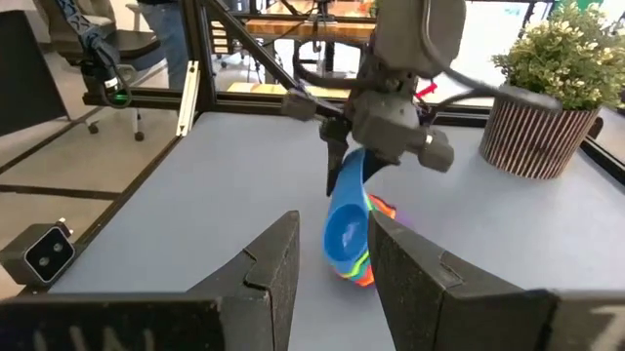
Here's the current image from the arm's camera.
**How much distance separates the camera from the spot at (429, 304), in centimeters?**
6.6 centimeters

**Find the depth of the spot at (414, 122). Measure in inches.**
10.4 inches

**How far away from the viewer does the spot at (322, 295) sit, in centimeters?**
30.8 centimeters

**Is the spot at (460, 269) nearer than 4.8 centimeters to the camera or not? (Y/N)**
N

